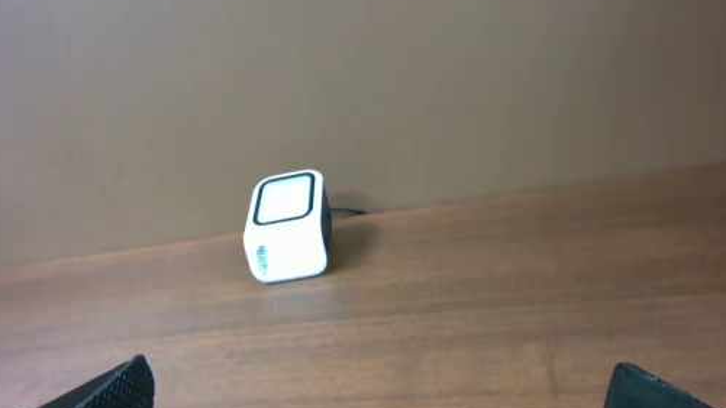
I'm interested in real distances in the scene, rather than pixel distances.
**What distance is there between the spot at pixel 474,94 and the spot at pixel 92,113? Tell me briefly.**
Best guess: 50.7 centimetres.

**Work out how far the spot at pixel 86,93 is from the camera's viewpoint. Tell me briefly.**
63.5 centimetres or so.

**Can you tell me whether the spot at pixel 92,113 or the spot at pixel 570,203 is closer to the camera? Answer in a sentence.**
The spot at pixel 570,203 sits closer.

